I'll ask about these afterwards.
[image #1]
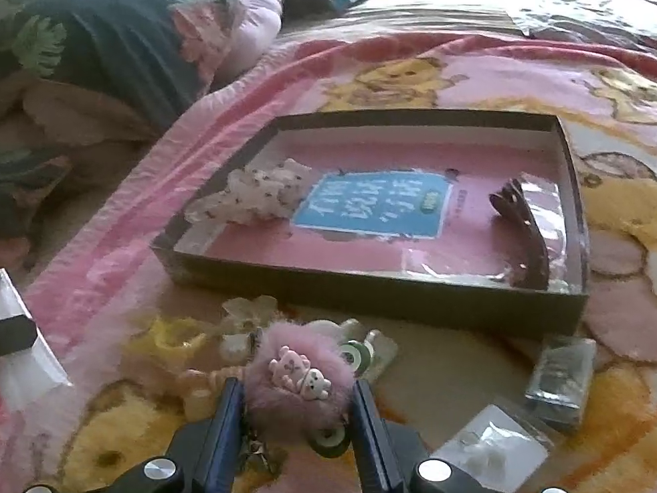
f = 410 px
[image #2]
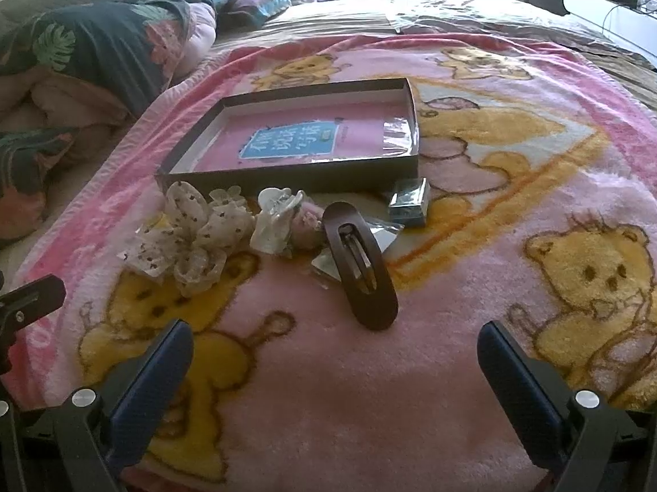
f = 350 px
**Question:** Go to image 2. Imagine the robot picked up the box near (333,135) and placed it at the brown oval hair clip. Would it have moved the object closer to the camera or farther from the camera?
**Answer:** closer

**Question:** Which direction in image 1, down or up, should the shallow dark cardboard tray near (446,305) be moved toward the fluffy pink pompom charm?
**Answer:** down

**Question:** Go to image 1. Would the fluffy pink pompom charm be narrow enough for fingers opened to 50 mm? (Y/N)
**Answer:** Y.

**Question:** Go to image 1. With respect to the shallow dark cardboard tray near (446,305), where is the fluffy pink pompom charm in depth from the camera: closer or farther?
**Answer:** closer

